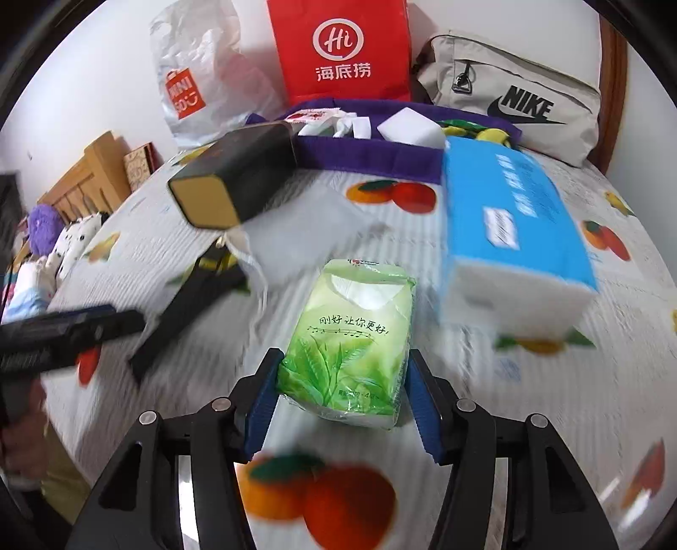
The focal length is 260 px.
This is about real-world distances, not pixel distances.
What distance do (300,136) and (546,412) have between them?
320 mm

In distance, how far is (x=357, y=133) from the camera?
282mm

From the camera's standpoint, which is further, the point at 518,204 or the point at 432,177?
the point at 432,177

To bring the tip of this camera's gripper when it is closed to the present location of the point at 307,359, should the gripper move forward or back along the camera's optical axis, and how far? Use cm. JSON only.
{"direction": "back", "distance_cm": 2.3}

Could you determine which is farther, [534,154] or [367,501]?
[534,154]

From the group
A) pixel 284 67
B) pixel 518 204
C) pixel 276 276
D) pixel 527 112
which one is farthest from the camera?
pixel 284 67

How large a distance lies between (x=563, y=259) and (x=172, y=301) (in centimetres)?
25.4

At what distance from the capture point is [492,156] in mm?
151

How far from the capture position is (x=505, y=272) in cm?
9.7

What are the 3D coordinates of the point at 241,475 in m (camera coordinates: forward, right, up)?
(0.099, -0.052, -0.095)

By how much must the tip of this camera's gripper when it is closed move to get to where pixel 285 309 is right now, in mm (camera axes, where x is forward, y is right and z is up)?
(30, -38, 23)

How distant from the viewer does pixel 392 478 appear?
3.75 inches

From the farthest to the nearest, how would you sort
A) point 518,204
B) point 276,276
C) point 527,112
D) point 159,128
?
point 159,128 → point 527,112 → point 276,276 → point 518,204

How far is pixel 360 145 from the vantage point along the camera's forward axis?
0.762ft

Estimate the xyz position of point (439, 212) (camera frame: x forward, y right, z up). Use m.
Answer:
(0.207, 0.082, 0.065)

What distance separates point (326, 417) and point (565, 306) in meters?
0.131

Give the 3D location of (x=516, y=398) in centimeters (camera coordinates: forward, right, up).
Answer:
(10.8, 9.2, -5.9)

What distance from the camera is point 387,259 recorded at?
178 mm

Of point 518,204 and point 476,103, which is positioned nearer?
point 518,204

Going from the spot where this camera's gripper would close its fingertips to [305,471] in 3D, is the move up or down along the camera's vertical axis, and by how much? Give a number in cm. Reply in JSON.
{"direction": "down", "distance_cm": 5.1}

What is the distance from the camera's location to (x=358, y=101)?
359 millimetres

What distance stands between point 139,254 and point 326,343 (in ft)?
0.835

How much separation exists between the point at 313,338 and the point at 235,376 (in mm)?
61

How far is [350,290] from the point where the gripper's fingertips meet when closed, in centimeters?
3.6

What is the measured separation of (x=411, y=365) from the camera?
0.336 ft

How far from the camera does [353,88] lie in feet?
1.164

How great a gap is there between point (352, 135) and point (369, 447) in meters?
0.329
